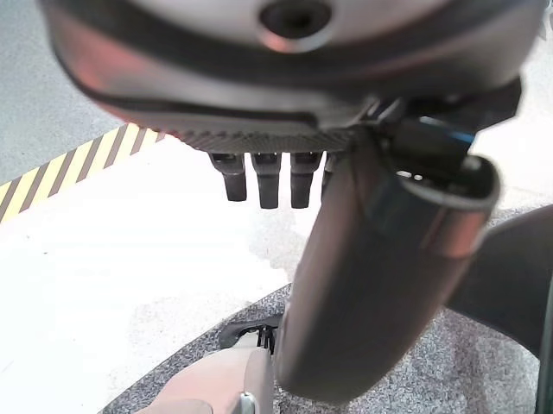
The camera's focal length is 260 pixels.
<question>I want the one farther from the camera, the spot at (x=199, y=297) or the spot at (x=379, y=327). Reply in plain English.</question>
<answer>It's the spot at (x=199, y=297).</answer>
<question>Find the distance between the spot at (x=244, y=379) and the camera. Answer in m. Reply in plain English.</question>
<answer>0.234 m, roughly.</answer>
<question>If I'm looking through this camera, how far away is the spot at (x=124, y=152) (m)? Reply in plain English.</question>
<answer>Roughly 0.624 m.</answer>
